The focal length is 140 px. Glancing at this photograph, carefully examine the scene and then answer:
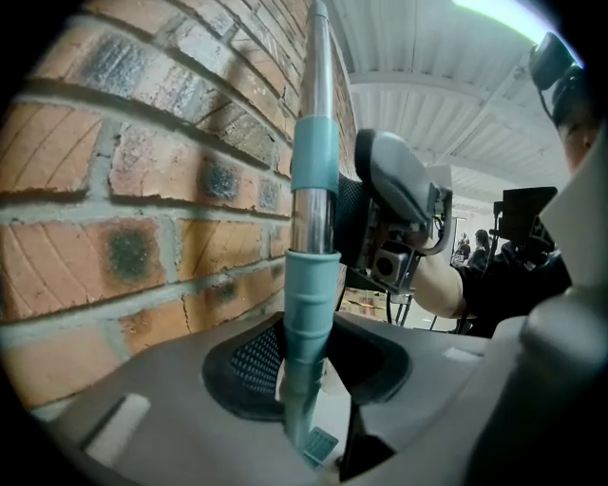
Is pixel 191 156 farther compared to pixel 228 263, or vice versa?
pixel 228 263

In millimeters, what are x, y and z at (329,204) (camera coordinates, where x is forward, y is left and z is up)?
(68, -12, 19)

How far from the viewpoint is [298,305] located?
7.0 cm

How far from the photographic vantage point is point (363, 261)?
0.15m

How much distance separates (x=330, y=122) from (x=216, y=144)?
10.1 cm

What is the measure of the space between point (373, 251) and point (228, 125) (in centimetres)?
19.4

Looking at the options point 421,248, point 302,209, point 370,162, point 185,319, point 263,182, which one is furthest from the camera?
point 263,182

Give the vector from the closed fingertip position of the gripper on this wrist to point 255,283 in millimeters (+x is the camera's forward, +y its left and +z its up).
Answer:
(66, 71, 1)

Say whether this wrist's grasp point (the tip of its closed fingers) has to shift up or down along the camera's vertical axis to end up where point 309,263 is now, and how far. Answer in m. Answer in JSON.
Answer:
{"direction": "up", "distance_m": 0.044}

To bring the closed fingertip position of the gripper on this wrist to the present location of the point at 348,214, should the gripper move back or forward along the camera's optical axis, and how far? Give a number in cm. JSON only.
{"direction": "forward", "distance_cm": 2.8}

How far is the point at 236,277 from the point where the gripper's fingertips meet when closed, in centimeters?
9.1

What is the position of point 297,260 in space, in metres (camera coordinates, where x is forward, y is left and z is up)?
(0.068, 0.003, -0.009)

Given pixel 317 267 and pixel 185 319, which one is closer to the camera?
pixel 317 267

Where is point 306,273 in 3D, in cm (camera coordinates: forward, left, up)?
(6.7, -0.1, -1.5)

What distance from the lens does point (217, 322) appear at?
12.3cm

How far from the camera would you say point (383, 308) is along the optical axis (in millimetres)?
1019

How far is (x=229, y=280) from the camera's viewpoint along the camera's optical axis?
13.8cm

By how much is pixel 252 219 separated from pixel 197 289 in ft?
0.31

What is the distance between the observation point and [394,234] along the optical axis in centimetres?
12.8

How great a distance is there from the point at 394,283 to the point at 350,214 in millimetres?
82

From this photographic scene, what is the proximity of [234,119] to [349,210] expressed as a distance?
15.0 cm

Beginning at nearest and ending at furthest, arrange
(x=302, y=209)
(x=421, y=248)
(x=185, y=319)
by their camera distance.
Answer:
(x=302, y=209), (x=185, y=319), (x=421, y=248)

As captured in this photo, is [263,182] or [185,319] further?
[263,182]

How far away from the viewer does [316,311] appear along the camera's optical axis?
0.07 metres

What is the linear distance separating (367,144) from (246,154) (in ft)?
0.45

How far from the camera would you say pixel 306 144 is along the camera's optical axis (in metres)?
0.07

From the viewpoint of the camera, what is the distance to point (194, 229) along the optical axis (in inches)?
3.89
